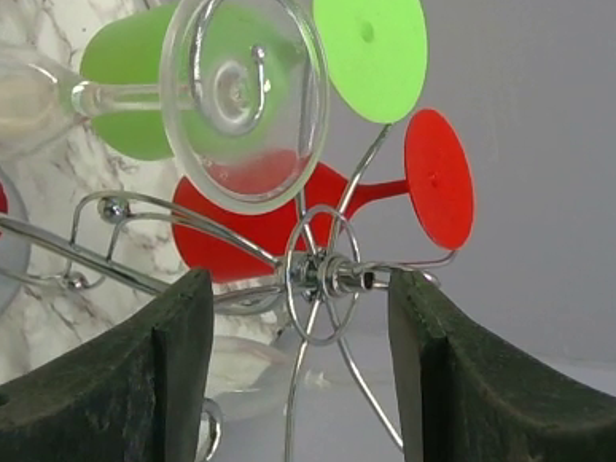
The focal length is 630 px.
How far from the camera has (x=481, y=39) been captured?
0.497 metres

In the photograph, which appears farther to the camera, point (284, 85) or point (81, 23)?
point (81, 23)

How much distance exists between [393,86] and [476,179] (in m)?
0.345

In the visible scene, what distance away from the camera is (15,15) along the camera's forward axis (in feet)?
1.573

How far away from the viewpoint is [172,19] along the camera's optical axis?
16.1cm

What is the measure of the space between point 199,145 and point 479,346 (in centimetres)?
10.4

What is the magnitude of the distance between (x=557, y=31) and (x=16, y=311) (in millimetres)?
470

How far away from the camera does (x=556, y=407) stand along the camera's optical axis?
0.069 metres

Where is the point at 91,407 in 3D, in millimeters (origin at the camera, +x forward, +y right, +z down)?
(75, -25, 21)

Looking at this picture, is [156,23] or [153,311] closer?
[153,311]

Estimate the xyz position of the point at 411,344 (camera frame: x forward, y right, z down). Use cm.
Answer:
(11.4, 1.9, 2.1)

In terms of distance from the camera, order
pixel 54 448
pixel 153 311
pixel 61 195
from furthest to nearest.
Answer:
1. pixel 61 195
2. pixel 153 311
3. pixel 54 448

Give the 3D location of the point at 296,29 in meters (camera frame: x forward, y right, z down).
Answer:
(0.196, -0.003, -0.064)

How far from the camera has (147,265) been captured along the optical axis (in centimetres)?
60.5

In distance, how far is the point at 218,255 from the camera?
385mm

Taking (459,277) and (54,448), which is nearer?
(54,448)

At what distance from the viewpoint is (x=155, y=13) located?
0.315 m

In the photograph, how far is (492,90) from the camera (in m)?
0.520

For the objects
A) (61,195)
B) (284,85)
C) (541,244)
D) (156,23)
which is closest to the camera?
(284,85)

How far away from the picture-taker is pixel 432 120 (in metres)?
0.328

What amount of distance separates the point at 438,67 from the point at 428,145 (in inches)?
9.18

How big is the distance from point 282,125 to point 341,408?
577 mm

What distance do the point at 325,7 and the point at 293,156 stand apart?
0.068 m
